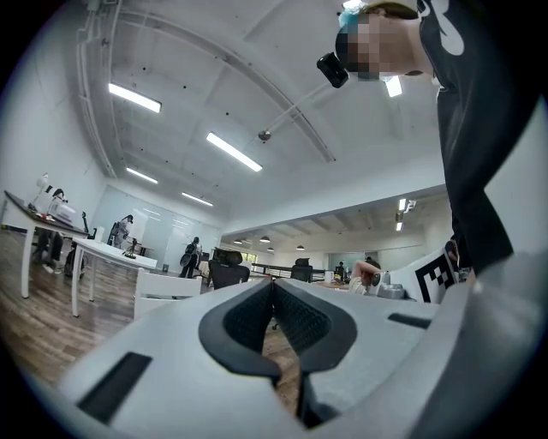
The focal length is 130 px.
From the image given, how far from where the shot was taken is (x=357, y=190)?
227.7cm

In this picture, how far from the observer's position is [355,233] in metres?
6.130

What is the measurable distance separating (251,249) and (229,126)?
17.307ft

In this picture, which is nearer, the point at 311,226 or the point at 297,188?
the point at 297,188

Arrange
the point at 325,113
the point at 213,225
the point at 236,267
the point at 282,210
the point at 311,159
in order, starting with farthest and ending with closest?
the point at 213,225, the point at 282,210, the point at 311,159, the point at 325,113, the point at 236,267

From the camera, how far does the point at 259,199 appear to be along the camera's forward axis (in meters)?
4.683

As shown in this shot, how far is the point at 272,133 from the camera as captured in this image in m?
2.623

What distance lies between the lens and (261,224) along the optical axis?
418.4cm

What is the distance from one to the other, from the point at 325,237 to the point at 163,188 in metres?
7.958

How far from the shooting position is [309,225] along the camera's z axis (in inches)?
249.87

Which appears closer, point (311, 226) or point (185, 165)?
point (185, 165)

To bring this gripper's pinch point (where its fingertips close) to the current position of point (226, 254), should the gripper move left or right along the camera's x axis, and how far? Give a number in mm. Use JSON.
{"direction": "left", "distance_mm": 506}

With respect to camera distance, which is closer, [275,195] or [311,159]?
[311,159]

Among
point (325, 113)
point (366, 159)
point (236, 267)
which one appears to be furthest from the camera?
point (366, 159)

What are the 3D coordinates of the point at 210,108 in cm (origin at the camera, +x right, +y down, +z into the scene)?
(-135.6, -233.9, 208.6)

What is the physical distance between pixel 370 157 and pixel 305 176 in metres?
1.680

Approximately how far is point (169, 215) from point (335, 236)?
7.854m

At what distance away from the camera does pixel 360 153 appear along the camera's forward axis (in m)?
2.391

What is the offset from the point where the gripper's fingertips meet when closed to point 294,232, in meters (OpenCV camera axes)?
(0.999, 0.672, 6.279)

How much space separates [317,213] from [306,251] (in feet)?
13.888

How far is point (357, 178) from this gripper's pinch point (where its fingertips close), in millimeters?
2933

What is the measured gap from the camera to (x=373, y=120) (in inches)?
70.98

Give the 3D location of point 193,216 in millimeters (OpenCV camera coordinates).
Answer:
(-3654, -83, 5280)

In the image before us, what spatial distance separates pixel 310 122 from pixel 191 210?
5639 mm

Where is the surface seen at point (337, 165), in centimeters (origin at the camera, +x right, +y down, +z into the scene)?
(151.1, -126.4, 275.4)

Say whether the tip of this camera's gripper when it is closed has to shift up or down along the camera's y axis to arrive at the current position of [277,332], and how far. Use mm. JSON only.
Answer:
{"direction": "down", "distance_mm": 1666}

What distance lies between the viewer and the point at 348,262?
5956 millimetres
